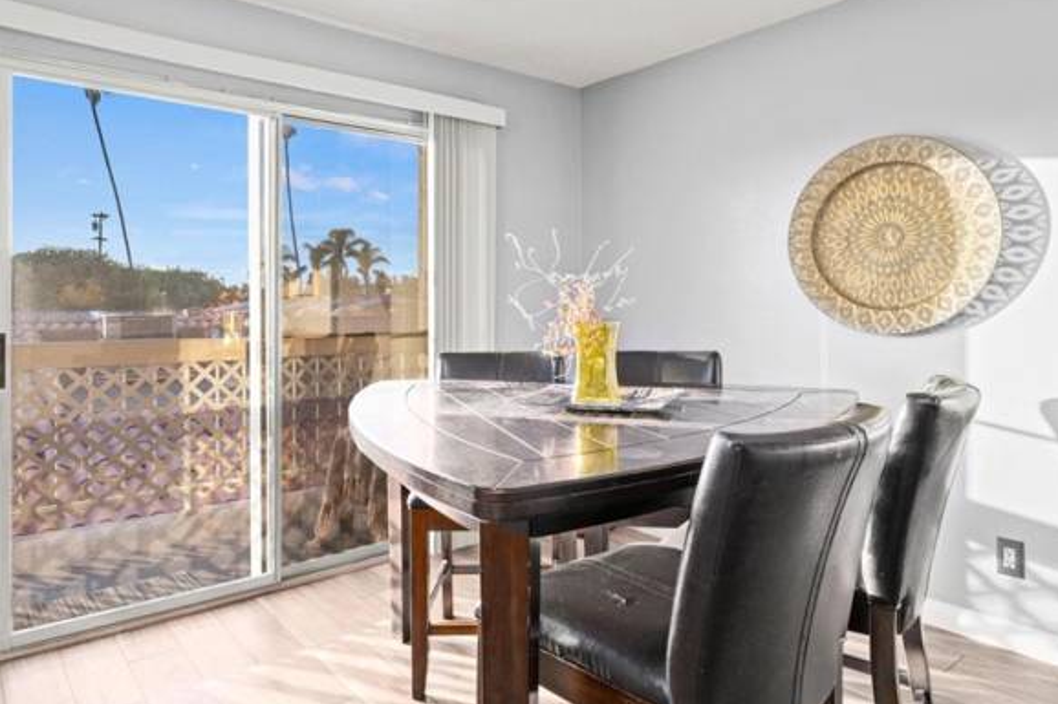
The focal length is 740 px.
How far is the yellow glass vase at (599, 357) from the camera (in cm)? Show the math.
Edges: (594, 320), (596, 404)
Physical size ≈ 22.4 cm
Apparent size = sqrt((596 - 594)^2 + (404 - 320)^2) = 84 px
Depth = focal length * physical size / apparent size = 740 * 22.4 / 84 = 197.3 cm
